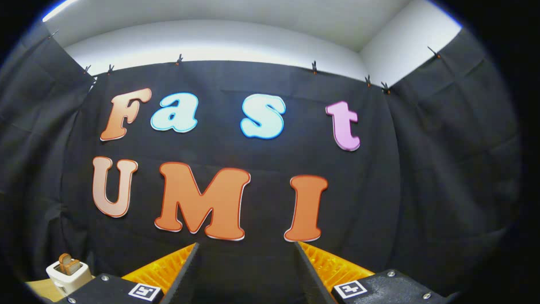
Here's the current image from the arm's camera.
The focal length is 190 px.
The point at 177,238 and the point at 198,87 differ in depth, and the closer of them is the point at 177,238.
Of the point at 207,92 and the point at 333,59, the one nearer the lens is the point at 207,92.
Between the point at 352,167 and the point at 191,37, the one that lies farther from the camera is the point at 191,37.
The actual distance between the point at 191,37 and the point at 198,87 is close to 160 cm.
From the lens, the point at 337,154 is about 77 cm away.
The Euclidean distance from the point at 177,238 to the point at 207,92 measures 72 cm.
